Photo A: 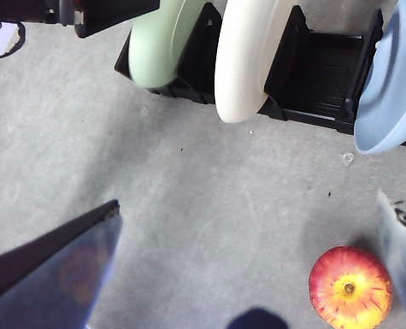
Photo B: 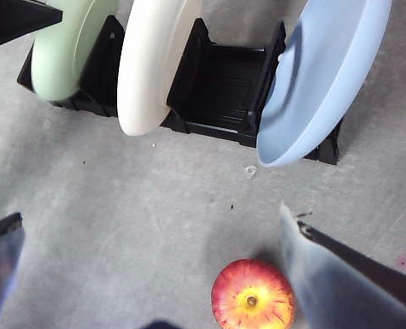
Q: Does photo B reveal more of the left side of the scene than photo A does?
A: No
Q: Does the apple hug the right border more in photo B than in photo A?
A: No
